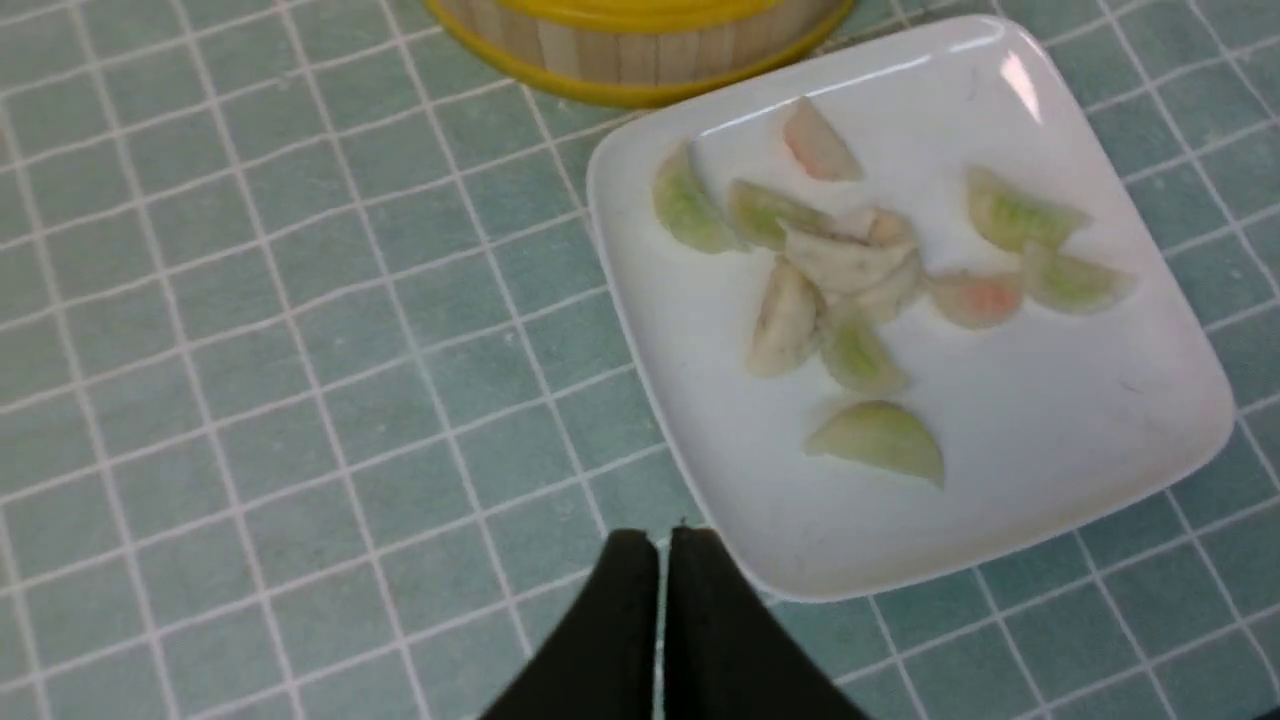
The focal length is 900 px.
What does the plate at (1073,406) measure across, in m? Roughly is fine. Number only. 0.24
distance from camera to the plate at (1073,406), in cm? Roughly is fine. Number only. 40
